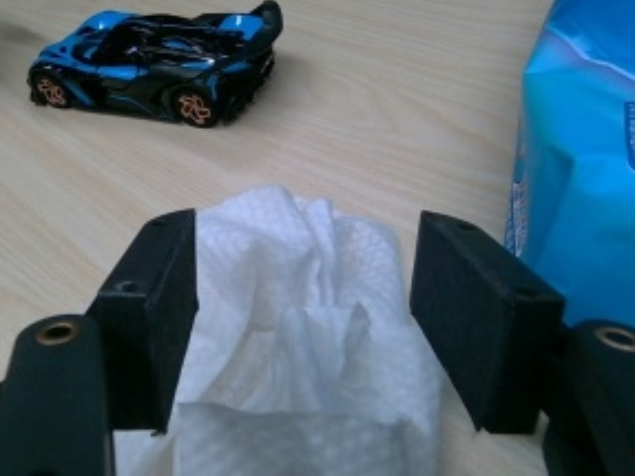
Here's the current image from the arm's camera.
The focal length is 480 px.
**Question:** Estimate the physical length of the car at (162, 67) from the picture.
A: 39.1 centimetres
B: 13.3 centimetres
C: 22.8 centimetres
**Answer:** B

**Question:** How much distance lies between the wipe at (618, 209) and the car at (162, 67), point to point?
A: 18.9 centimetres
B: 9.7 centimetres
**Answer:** A

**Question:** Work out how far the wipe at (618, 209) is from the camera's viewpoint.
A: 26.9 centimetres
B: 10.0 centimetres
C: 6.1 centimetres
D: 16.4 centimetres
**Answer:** B

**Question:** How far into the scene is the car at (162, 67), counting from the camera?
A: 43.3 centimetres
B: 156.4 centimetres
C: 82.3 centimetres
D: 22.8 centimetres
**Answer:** D

